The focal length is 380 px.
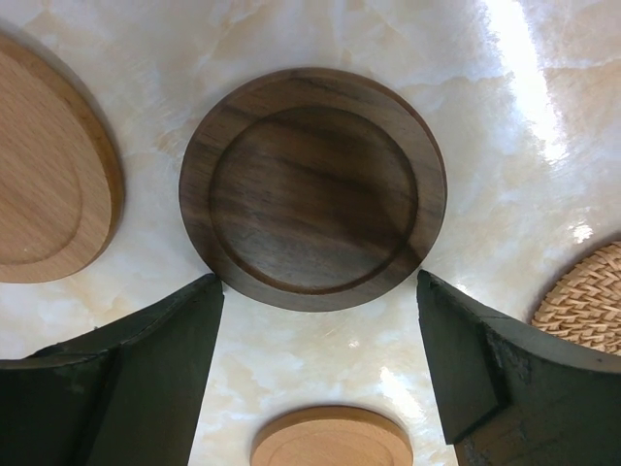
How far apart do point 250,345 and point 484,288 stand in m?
0.103

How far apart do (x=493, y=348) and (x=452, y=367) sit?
2.8cm

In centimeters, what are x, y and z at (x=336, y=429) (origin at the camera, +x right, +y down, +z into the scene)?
(1.0, 9.9, 19.1)

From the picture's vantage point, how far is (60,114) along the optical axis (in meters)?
0.112

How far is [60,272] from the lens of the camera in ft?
0.459

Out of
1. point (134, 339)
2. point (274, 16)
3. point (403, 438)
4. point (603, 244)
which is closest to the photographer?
point (134, 339)

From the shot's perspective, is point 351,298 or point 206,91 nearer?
point 206,91

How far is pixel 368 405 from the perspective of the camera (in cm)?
19.1

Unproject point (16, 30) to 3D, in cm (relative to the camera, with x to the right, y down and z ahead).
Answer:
(-8.4, -5.7, 10.6)

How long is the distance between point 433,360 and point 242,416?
117mm

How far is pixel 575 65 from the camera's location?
0.365ft

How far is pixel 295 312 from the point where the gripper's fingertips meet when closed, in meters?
0.019

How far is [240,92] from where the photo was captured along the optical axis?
11.2 cm

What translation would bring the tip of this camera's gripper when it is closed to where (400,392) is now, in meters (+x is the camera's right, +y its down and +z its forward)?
(0.041, 0.059, 0.037)

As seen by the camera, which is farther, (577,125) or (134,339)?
(577,125)

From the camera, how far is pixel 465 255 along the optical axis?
0.476 ft

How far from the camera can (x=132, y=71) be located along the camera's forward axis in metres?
0.112

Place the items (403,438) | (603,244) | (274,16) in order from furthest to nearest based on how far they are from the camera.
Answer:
1. (403,438)
2. (603,244)
3. (274,16)

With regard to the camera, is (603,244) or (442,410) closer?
(442,410)

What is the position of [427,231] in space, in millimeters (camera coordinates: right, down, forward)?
(39, -1, 132)

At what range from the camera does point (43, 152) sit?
0.118 metres

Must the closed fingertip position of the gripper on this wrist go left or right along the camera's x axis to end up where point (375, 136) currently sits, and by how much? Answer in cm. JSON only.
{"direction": "right", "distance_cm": 1.8}

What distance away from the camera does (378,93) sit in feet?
0.365

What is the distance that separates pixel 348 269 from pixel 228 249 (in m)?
0.044

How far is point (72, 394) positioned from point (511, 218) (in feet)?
0.454

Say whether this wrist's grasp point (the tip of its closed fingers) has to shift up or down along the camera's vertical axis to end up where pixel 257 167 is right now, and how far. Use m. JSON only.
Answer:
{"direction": "up", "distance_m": 0.040}

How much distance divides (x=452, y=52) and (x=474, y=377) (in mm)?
89
